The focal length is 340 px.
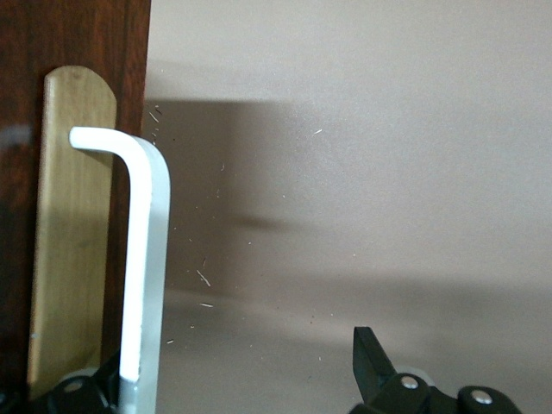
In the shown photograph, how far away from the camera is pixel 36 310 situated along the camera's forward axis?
4.30 inches

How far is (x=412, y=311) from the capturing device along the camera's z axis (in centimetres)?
24.5

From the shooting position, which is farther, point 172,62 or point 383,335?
point 172,62

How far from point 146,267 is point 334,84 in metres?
0.203

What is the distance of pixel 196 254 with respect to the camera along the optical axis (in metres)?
0.281

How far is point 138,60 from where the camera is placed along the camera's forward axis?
0.492ft

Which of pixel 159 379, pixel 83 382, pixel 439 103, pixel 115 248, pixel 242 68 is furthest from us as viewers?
pixel 159 379

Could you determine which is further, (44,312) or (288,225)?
(288,225)

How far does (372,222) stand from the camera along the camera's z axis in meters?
0.250

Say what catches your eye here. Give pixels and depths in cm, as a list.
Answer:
- white loop handle (144,259): 10.7 cm

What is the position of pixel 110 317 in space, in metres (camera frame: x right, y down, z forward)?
(-0.072, 0.046, 0.142)

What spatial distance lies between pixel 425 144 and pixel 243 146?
0.451 feet

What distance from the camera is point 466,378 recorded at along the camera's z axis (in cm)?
23.8

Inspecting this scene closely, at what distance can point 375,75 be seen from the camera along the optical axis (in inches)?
9.69

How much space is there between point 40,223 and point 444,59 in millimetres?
259

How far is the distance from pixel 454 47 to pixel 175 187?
23.8cm

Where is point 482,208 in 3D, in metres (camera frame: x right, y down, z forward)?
(0.143, -0.002, 0.233)

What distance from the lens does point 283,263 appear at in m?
0.265
